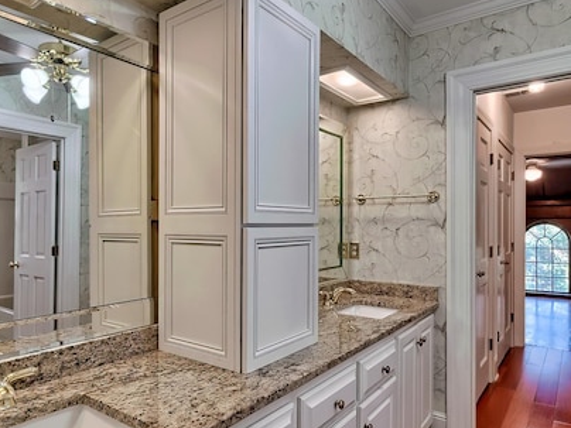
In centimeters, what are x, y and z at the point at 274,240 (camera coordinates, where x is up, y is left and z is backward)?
(-10, 4, -144)

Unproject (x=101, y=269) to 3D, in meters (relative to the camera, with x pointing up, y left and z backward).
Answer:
(-0.20, 0.68, -1.46)

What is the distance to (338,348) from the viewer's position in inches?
62.8

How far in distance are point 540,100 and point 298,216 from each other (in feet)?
12.6

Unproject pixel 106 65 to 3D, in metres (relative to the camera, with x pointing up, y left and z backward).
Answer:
(0.52, 0.64, -1.45)

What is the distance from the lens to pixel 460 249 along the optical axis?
2.50m

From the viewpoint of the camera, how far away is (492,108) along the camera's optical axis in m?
3.61

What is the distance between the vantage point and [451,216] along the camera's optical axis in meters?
2.52

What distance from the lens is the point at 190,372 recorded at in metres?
1.28

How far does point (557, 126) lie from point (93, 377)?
4953mm

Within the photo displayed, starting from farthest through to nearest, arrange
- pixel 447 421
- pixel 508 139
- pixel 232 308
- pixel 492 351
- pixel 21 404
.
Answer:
pixel 508 139
pixel 492 351
pixel 447 421
pixel 232 308
pixel 21 404

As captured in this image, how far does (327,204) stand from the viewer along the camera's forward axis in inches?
107

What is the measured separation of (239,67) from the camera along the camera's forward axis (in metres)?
1.32

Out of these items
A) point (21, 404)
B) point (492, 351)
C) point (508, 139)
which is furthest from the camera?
point (508, 139)

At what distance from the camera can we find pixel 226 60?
1.35 m

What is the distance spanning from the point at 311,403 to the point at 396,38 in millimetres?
2099

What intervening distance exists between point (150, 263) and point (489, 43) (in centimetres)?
221

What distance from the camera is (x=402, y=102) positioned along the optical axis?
108 inches

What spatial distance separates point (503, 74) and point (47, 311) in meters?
2.51

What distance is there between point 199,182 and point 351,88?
4.99 ft

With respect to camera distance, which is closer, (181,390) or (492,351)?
(181,390)

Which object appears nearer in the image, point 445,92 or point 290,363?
point 290,363

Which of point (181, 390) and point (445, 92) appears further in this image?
point (445, 92)
